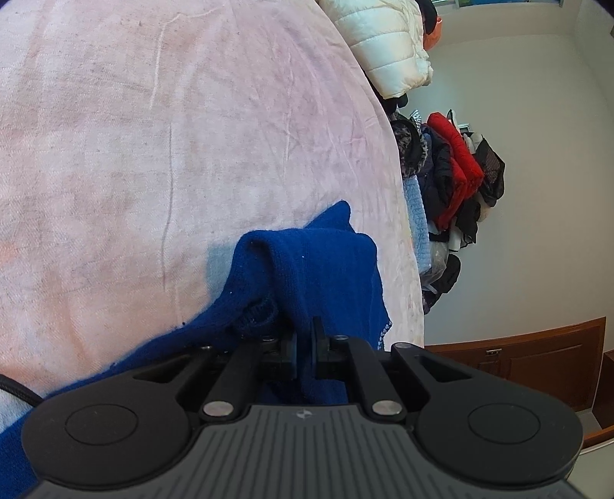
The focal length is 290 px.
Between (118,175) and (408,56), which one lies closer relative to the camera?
(118,175)

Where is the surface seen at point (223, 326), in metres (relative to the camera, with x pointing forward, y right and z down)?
(0.112, -0.032, 0.029)

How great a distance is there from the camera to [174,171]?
0.109 metres

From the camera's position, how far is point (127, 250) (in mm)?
88

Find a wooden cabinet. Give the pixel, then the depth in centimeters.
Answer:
(537, 365), 171.4 centimeters

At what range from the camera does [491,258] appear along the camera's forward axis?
6.272ft

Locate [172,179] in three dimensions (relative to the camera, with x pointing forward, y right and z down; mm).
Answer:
(108, -54, -31)

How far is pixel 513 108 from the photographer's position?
169.1cm

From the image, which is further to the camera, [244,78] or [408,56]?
[408,56]

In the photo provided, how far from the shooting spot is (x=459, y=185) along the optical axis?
141.0 centimetres

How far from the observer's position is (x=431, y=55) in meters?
2.000

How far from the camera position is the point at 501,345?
1884 millimetres

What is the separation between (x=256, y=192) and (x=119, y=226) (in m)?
0.084

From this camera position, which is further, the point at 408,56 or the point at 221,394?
the point at 408,56

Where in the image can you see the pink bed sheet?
(154, 154)

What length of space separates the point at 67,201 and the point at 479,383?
13.4 cm

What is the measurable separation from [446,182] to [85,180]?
1.636 metres

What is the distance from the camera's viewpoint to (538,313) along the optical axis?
171.9cm

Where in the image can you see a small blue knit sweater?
[307,269]

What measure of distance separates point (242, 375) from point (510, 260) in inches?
94.89
